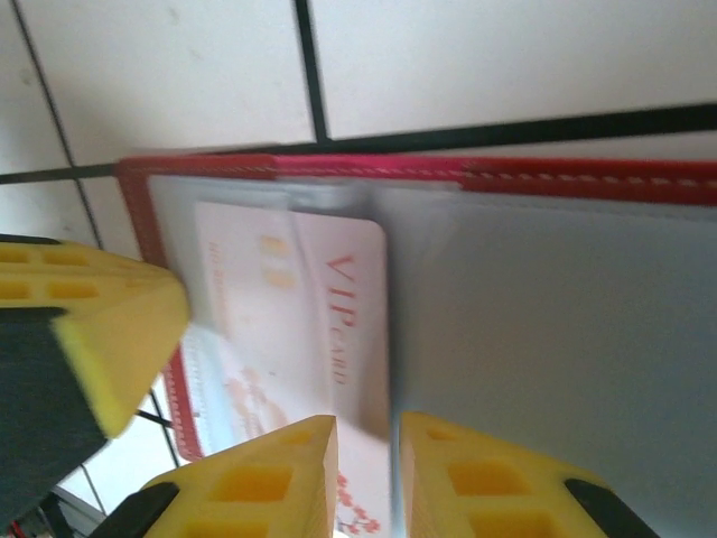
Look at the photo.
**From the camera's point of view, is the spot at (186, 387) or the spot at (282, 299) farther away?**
spot at (186, 387)

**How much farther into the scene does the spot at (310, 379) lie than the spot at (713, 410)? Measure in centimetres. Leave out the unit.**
3.4

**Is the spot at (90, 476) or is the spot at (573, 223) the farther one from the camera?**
spot at (90, 476)

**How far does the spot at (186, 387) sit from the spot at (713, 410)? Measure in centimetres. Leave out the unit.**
13.6

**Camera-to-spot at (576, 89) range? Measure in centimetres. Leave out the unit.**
6.6

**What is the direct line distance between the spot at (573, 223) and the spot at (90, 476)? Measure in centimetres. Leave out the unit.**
28.9

